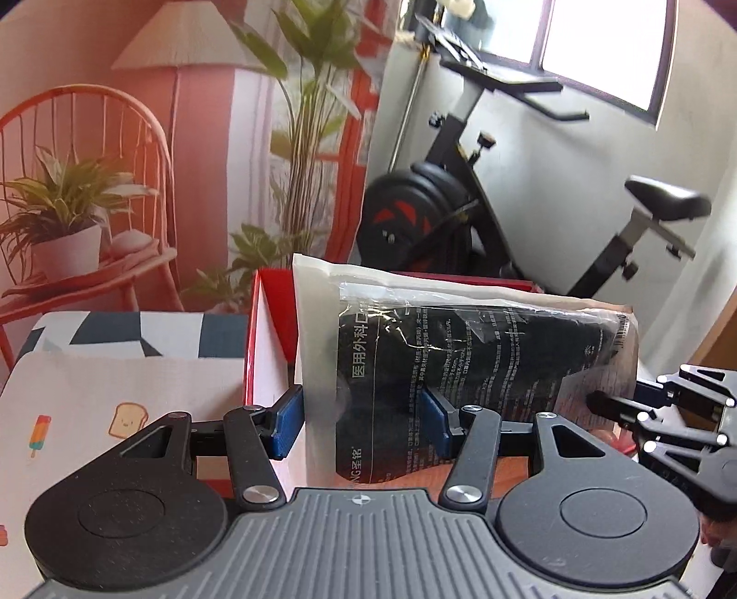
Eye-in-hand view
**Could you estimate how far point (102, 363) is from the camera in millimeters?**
320 millimeters

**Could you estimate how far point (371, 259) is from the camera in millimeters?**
1273 millimeters

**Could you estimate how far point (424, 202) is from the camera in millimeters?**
1040 millimeters

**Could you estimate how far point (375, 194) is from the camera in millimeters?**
1172 millimeters

